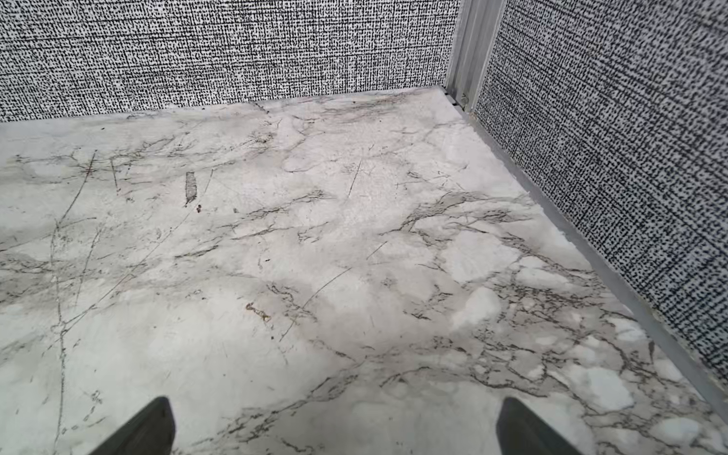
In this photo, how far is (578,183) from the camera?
1.106ft

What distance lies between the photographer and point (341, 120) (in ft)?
1.244

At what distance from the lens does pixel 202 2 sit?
0.320 m

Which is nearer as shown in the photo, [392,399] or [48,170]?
[392,399]

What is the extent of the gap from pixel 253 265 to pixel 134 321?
7.8 cm

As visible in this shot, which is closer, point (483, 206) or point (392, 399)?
point (392, 399)

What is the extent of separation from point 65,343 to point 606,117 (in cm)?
43.7

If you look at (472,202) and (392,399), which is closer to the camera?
(392,399)

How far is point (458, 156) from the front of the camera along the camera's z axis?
333 mm

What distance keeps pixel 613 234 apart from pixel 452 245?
0.160 m

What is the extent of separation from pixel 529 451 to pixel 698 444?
153mm

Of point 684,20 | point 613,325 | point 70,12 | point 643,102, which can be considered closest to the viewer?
point 613,325

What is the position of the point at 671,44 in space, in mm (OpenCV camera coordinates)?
(223, -123, 259)

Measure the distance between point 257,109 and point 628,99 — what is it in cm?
36.3

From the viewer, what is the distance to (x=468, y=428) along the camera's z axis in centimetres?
16.6

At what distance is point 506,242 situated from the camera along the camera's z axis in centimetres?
25.6

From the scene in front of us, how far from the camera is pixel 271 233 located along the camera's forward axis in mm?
249

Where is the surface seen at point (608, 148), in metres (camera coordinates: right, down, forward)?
(0.213, -0.064, 0.307)

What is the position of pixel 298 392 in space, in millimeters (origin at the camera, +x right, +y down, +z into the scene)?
(-35, 82, 171)

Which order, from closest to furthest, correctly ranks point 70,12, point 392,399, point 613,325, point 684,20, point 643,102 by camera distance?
1. point 392,399
2. point 613,325
3. point 684,20
4. point 643,102
5. point 70,12

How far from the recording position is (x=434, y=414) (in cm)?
16.9

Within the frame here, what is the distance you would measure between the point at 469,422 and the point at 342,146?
25.2 cm

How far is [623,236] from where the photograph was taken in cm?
29.7
